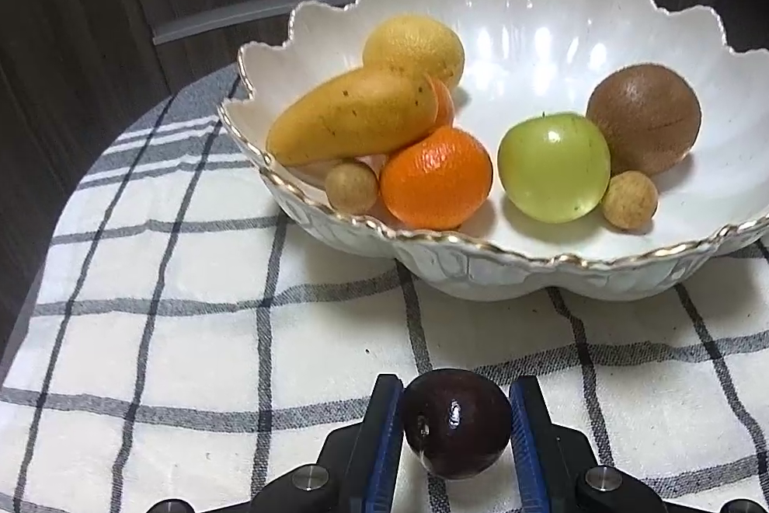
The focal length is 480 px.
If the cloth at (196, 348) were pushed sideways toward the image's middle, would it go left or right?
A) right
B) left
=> A) right
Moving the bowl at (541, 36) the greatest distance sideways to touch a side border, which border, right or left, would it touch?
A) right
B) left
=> B) left
